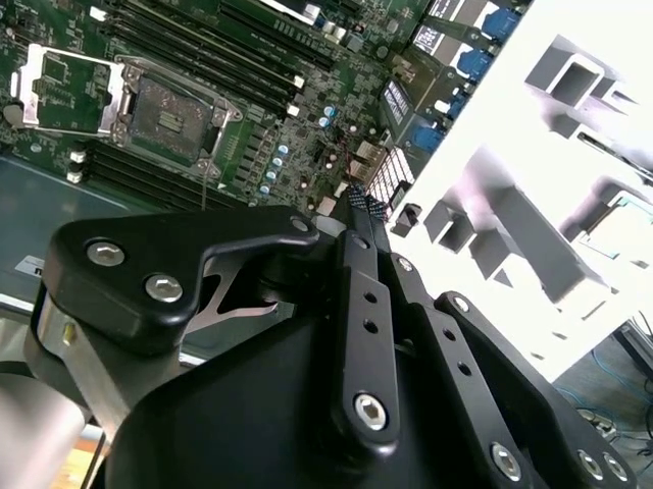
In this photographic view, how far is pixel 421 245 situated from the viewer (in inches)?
16.31

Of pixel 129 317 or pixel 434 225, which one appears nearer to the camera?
pixel 129 317

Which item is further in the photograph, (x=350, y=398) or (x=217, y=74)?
(x=217, y=74)

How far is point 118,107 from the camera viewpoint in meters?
0.316

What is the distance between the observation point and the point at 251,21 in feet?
0.953

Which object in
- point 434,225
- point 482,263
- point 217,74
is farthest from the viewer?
point 482,263

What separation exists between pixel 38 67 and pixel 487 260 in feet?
1.297

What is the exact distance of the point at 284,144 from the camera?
13.23 inches

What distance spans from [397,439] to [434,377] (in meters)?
0.024

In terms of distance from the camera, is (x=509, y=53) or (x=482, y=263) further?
(x=482, y=263)

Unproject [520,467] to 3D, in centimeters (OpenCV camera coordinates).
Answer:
(3.2, 3.7, 6.5)

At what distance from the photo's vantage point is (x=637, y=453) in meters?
2.055

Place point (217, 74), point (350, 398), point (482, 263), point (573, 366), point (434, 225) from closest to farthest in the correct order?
point (350, 398) < point (217, 74) < point (434, 225) < point (482, 263) < point (573, 366)

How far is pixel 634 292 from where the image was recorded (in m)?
0.448

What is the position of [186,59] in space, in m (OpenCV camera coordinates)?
(-0.105, -0.139, 0.304)

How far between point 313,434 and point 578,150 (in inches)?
15.10

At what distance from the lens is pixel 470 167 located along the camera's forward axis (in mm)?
365

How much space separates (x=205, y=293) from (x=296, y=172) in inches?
10.55

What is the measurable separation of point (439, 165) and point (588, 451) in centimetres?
13.6

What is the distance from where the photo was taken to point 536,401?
0.288 ft

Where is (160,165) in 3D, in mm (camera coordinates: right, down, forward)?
(-142, -67, 350)

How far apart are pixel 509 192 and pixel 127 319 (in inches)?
14.79

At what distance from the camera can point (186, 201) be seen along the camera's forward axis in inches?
14.46
